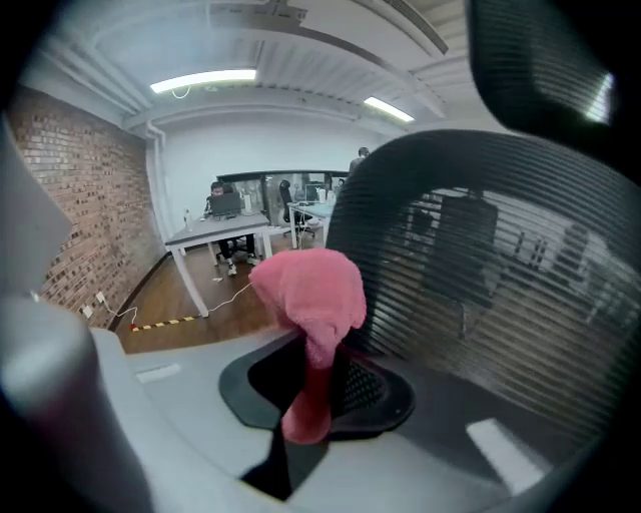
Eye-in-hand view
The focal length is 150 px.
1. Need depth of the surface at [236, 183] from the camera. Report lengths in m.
2.609
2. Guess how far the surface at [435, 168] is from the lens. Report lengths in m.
0.064
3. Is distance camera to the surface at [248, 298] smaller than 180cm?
yes
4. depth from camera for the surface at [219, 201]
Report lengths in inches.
57.4
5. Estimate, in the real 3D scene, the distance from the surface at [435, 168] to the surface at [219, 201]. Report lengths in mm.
1906
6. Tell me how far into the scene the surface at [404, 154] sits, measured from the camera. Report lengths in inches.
3.0
